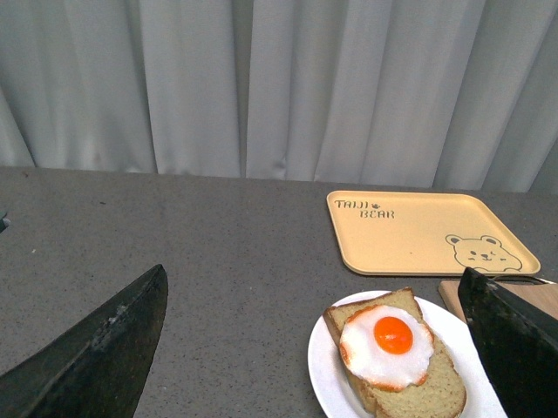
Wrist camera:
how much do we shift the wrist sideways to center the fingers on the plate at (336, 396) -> 1.8in to the right
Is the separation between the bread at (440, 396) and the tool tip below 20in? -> Yes
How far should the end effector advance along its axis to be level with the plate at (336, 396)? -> About 4.8in
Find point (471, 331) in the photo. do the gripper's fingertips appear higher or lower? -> Higher
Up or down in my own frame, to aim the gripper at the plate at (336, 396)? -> Down
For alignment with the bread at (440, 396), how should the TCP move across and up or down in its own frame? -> 5.6in to the right and 9.3in down
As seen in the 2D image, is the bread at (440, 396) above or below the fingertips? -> Below
